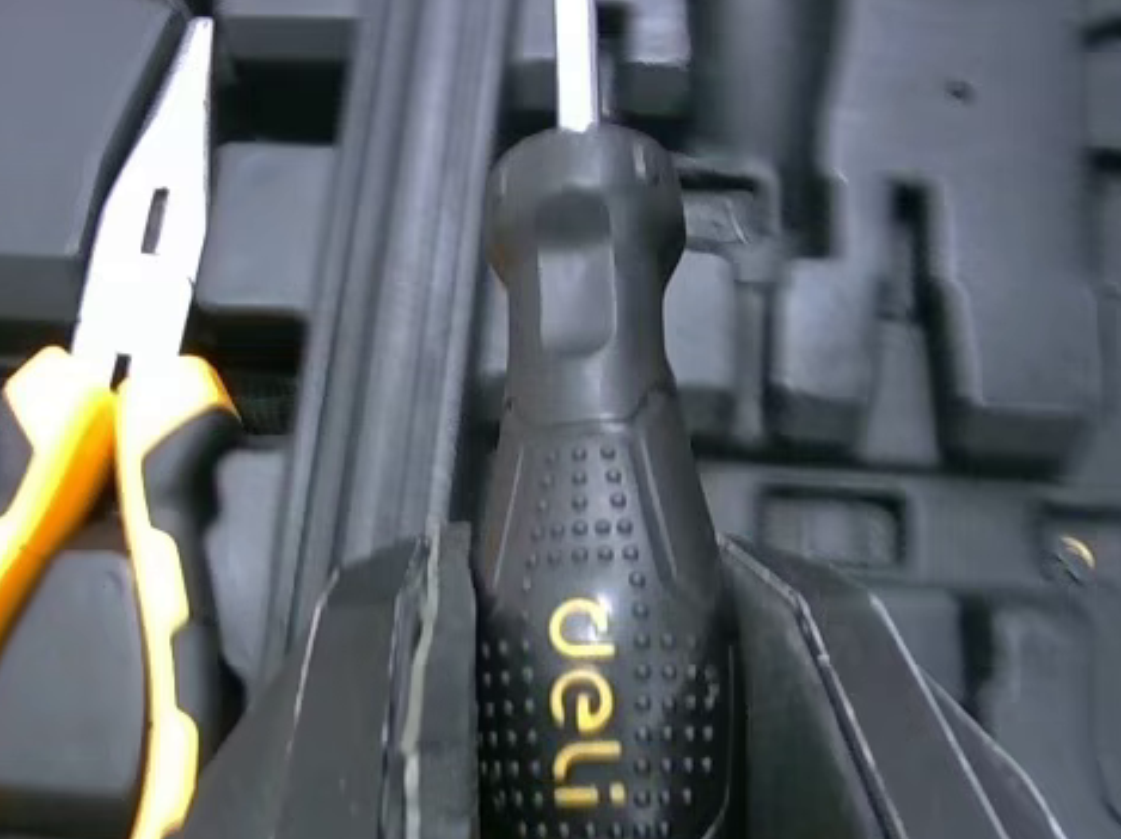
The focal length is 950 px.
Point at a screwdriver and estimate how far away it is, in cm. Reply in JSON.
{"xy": [605, 639], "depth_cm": 7.5}
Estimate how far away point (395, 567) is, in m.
0.080
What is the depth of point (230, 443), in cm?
13.9
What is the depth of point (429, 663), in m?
0.069
